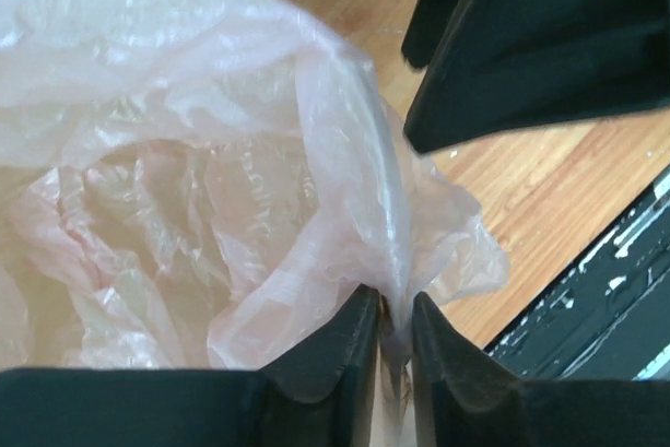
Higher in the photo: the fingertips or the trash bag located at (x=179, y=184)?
In the photo, the trash bag located at (x=179, y=184) appears higher than the fingertips.
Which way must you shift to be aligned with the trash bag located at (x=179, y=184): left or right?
From what I can see, left.
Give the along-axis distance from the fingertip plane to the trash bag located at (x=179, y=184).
Approximately 83 millimetres.
